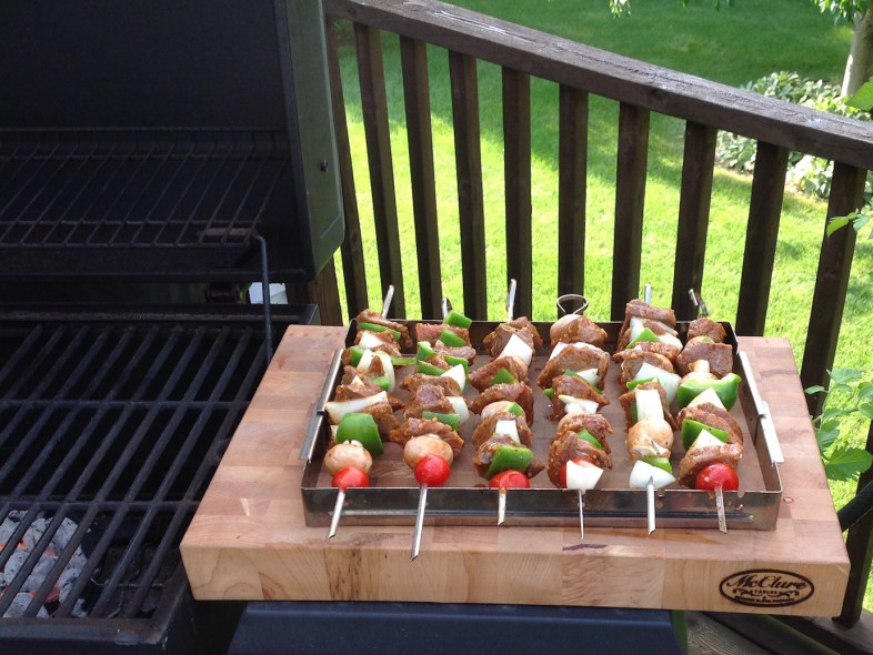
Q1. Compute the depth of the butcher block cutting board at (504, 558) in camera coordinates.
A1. 109.0 centimeters

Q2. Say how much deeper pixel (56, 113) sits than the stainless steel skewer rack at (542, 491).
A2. 36.0 centimeters

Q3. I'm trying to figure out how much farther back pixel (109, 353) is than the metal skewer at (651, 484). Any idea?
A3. 27.8 centimeters

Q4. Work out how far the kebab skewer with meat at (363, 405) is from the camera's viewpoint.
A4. 120.8 centimeters

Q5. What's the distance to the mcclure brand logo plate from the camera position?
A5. 110.9 centimeters

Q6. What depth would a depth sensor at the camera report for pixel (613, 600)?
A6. 111.0 centimeters

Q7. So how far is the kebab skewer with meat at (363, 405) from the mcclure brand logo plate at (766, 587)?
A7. 37.6 centimeters

